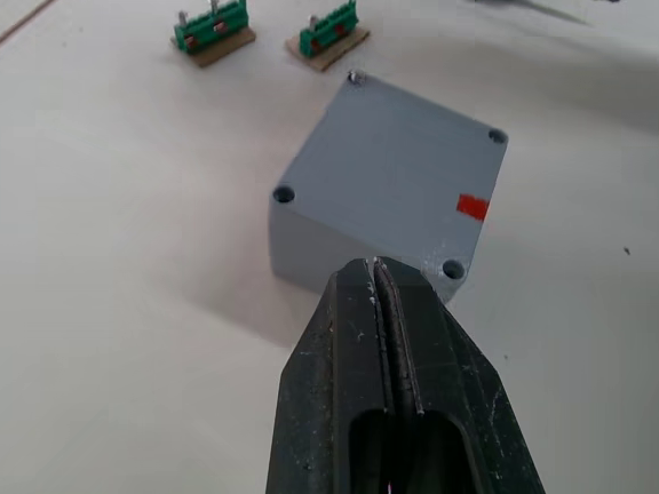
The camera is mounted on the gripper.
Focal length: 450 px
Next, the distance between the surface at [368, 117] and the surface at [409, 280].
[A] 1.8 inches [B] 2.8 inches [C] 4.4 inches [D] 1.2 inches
C
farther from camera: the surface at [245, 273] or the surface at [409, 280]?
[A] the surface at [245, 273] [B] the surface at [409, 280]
A
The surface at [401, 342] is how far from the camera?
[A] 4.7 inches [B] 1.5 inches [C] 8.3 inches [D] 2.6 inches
D
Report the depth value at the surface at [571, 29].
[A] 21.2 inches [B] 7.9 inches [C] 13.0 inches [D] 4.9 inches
C
